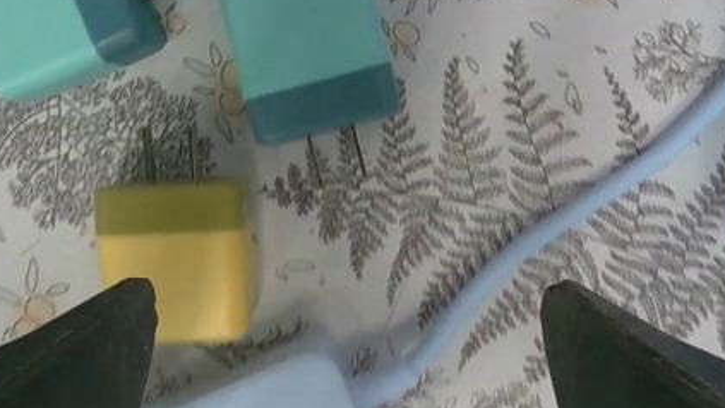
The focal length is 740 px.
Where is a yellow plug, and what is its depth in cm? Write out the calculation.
Pixel: (175, 242)
Edge pixels: (98, 237), (249, 237)
Span in the image = 249 - 98 = 151 px
Actual span ≈ 4.1 cm
Distance = focal length * actual span / span in the image = 740 * 4.1 / 151 = 20.1 cm
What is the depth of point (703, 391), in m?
0.087
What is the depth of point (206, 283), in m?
0.204
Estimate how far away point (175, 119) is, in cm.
22.5
